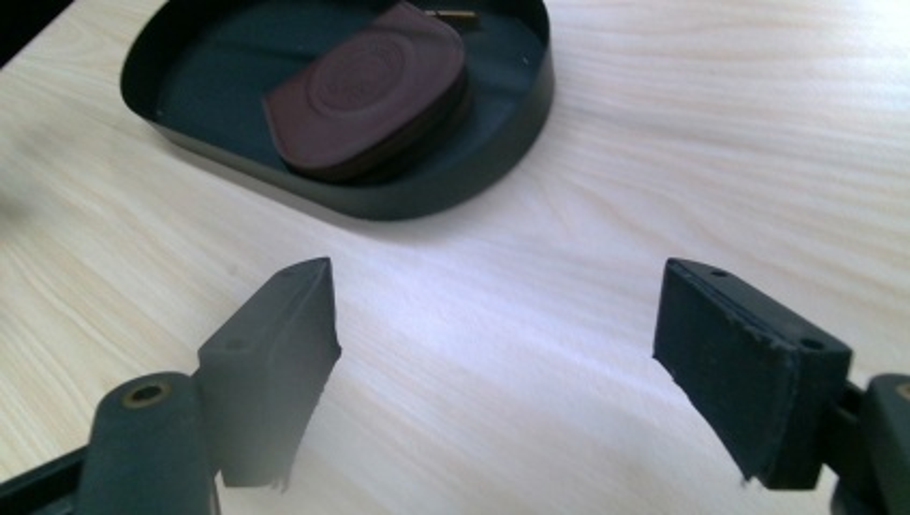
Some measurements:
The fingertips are 0.08 metres off the tabletop.
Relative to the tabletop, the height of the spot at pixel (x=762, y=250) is 0.00 metres.
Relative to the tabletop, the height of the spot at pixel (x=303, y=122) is 0.03 metres.
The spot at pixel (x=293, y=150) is 0.03 metres above the tabletop.
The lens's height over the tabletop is 0.18 metres.
